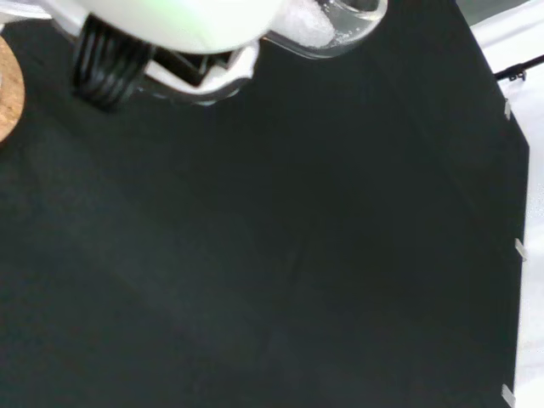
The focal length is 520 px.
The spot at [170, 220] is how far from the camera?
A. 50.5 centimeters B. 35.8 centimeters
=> B. 35.8 centimeters
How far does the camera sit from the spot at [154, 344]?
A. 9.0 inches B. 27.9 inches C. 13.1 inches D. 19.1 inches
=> C. 13.1 inches
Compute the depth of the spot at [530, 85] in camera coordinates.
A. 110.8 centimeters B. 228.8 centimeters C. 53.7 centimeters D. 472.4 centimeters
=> A. 110.8 centimeters
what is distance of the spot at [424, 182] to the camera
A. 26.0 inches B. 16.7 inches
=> A. 26.0 inches
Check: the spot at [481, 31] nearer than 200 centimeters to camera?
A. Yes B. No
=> A. Yes
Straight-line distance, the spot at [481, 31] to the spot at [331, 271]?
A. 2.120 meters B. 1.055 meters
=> B. 1.055 meters
